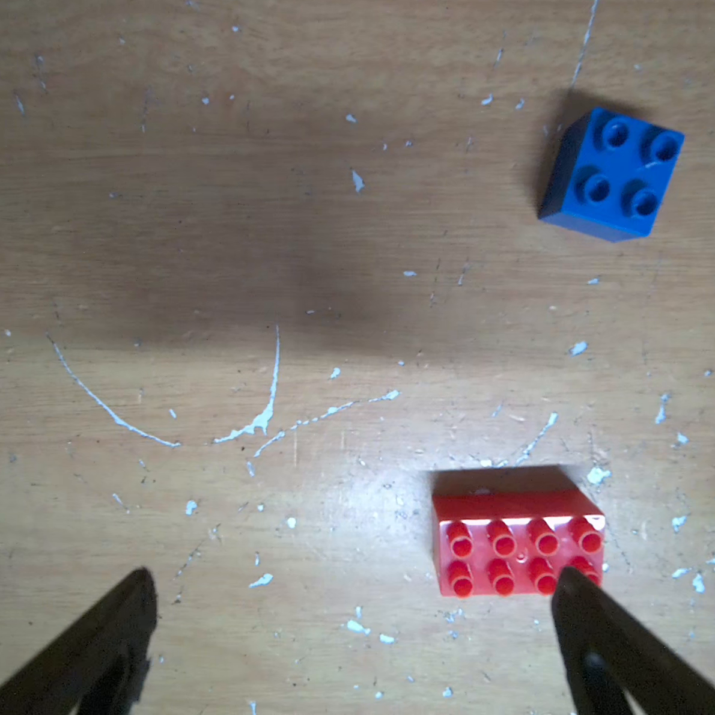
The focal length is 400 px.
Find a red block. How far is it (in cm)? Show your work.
Location: (509, 538)
Edge pixels: (435, 548), (603, 539)
Size in the image = √((603 − 435)² + (548 − 539)²) = 168 px
Real size ≈ 6.3 cm
Distance = focal length × real size ÷ size in the image = 400 × 6.3 ÷ 168 = 15.0 cm
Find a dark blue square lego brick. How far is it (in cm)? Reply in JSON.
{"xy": [617, 155], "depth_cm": 13.4}
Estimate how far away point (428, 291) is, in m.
0.162
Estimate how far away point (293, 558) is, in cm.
18.7
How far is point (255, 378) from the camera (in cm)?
17.1
